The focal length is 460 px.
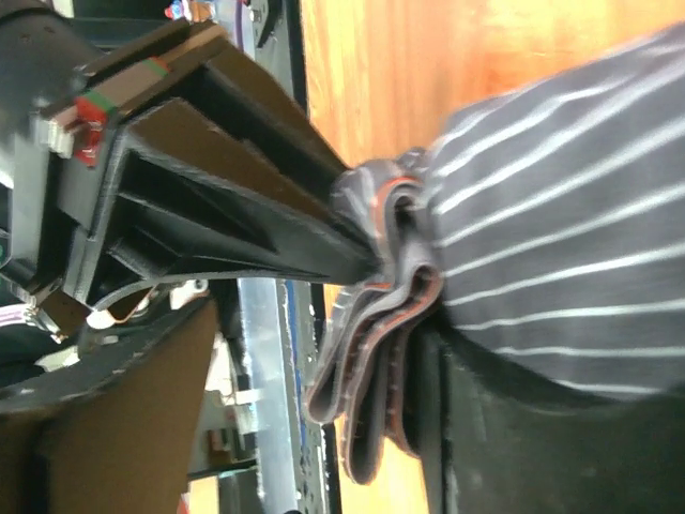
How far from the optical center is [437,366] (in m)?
0.100

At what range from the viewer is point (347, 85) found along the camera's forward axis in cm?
20.7

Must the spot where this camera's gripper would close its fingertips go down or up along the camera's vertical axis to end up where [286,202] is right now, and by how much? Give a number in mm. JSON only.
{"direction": "up", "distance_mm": 32}

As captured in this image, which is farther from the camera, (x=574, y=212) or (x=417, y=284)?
(x=417, y=284)

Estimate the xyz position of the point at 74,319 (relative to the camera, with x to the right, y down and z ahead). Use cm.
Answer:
(-12.6, 2.9, 21.1)

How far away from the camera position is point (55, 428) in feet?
0.196

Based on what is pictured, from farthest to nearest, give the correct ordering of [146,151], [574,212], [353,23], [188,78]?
[353,23] > [188,78] > [146,151] > [574,212]

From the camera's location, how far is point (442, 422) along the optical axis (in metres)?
0.097

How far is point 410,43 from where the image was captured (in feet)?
0.481

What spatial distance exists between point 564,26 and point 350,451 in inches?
4.41

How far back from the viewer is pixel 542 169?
0.093 meters

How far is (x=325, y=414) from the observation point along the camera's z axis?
5.19 inches

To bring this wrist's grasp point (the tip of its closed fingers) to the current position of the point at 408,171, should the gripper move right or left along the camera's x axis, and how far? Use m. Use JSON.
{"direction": "right", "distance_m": 0.028}

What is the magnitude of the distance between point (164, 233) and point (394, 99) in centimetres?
9.2

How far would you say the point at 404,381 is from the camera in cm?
12.5

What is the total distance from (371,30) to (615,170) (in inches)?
4.87

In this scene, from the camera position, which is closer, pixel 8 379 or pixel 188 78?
pixel 188 78

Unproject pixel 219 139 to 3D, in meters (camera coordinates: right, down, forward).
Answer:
(-0.033, -0.032, 0.122)

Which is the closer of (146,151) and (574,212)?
(574,212)

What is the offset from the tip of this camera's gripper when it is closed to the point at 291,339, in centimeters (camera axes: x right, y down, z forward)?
(-3.1, 5.2, 23.6)

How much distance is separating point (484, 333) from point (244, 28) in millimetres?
409

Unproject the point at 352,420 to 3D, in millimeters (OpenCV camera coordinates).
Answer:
(3, 43, 121)

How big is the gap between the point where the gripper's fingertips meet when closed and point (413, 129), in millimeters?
68

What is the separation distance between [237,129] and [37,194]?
0.060 m

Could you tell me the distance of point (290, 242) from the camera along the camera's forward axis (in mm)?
135

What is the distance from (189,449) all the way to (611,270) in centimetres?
10.7

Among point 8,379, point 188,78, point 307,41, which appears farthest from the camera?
point 8,379
